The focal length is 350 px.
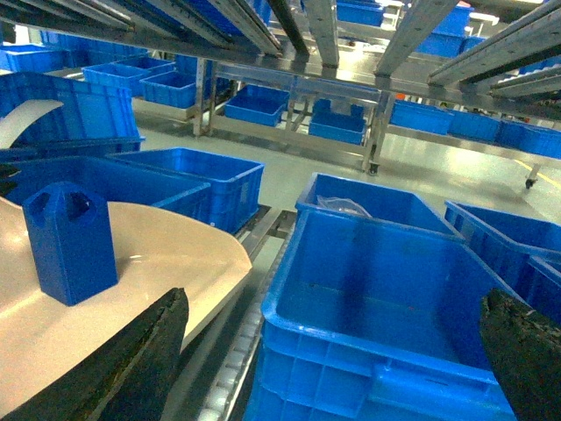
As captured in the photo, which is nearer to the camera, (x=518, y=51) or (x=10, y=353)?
(x=10, y=353)

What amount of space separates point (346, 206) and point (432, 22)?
0.542 m

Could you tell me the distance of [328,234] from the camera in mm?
712

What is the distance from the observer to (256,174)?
1.049 m

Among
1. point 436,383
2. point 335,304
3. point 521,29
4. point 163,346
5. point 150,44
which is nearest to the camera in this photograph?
point 163,346

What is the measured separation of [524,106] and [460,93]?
0.166 metres

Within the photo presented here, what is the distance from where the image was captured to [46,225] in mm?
251

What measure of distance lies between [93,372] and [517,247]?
814 mm

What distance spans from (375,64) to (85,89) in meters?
0.789

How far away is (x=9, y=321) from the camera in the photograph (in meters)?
0.256

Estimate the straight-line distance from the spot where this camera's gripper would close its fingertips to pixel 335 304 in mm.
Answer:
610

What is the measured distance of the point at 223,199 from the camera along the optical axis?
80.6 cm

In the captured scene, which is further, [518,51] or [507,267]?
[507,267]

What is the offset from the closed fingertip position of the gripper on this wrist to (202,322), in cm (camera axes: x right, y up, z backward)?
(-7.5, -5.8, -16.4)

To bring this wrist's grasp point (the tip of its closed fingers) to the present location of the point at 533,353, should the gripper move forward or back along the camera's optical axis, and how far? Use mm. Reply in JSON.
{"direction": "back", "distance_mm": 23}

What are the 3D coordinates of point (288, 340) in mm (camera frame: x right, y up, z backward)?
(0, -110, -307)

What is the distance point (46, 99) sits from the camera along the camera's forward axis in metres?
0.823

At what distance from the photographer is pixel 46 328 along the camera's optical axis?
0.252m

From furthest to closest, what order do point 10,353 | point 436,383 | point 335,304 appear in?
point 335,304 → point 436,383 → point 10,353

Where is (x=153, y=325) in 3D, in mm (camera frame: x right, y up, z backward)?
(-31, -25, -80)

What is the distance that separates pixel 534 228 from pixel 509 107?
1.276 ft

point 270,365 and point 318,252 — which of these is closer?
point 270,365

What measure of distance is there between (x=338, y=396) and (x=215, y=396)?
0.628 feet

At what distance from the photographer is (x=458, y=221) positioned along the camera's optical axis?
0.984m

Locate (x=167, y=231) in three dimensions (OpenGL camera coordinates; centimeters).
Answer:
(-12.0, -1.5, -34.5)

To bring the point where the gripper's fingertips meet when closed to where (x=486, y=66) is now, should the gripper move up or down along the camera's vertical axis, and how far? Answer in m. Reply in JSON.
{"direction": "up", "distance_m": 0.315}

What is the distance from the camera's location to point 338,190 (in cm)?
107.8
